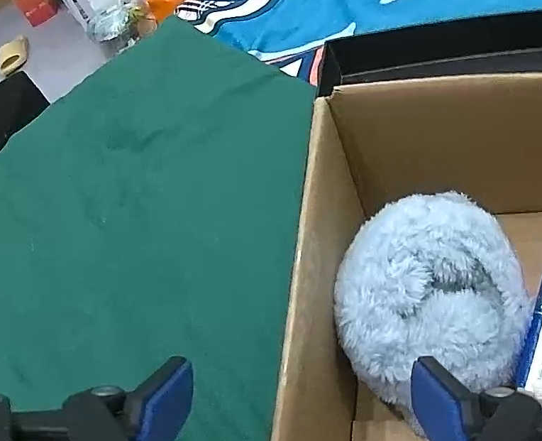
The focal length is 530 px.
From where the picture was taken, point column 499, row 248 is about 184 millimeters away.
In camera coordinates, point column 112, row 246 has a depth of 378 millimeters.
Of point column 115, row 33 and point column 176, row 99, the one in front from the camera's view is point column 176, row 99.
